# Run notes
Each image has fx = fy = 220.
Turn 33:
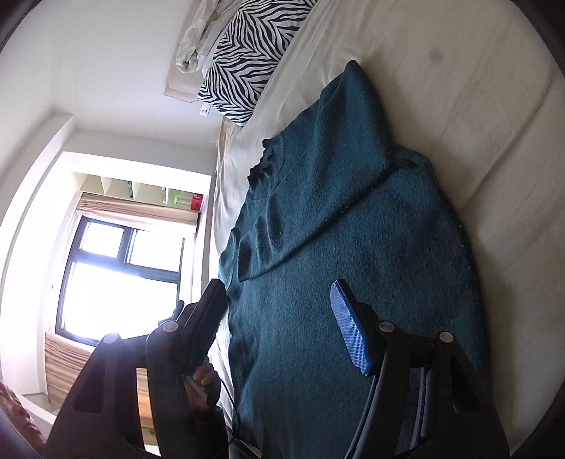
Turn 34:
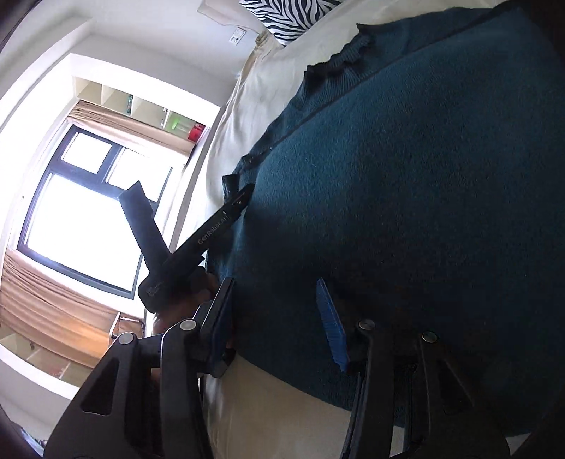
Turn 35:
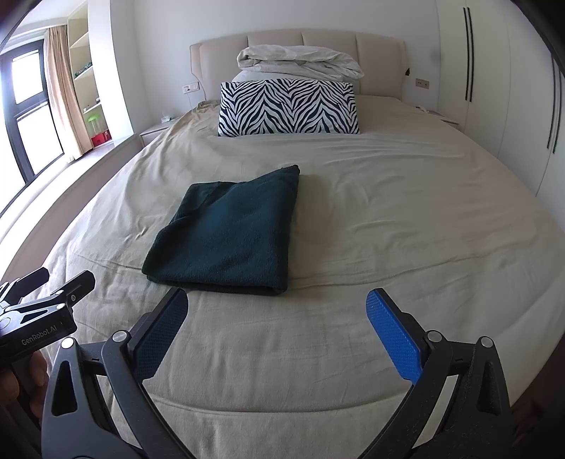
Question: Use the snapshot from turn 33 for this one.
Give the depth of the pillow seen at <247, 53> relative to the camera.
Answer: About 55.4 centimetres from the camera.

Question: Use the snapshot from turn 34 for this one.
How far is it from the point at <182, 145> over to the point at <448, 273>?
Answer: roughly 245.3 centimetres

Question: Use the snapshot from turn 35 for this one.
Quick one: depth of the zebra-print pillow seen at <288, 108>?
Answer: The camera is 77.3 centimetres from the zebra-print pillow seen at <288, 108>.

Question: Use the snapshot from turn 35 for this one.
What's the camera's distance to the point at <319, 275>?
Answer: 30.4 centimetres or so.

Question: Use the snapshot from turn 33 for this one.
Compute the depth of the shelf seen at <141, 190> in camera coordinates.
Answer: Roughly 226.8 centimetres.

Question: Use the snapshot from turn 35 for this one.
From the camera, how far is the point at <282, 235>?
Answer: 31.9 centimetres or so.

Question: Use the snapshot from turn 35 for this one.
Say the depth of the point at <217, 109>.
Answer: Somewhere near 137.8 centimetres.

